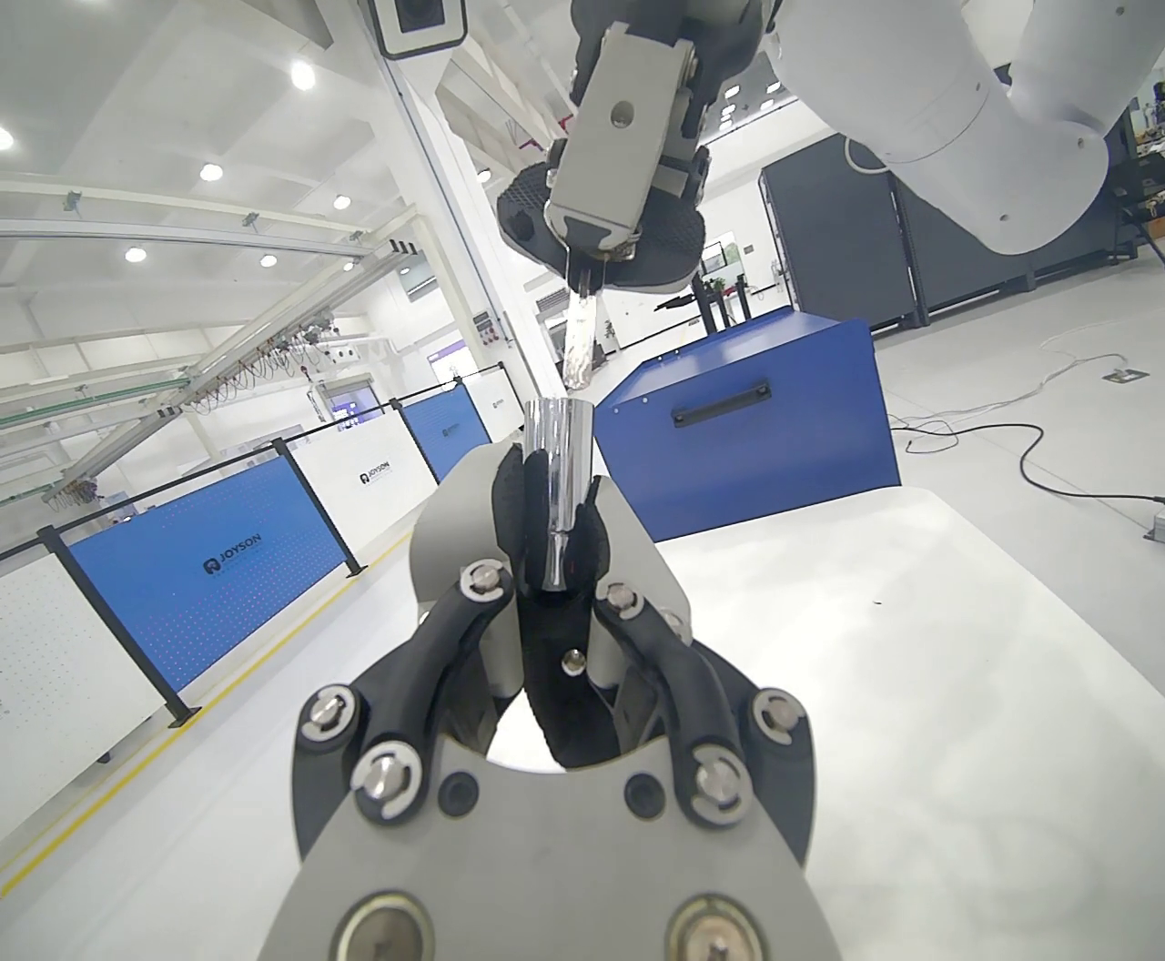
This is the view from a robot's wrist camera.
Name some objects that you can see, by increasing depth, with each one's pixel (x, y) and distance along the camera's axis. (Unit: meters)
- blue metal box: [782, 409]; 0.614 m
- blue partition panel: [193, 575]; 2.429 m
- white partition panel: [368, 476]; 3.903 m
- blue partition panel: [445, 425]; 5.147 m
- white partition panel: [491, 393]; 6.280 m

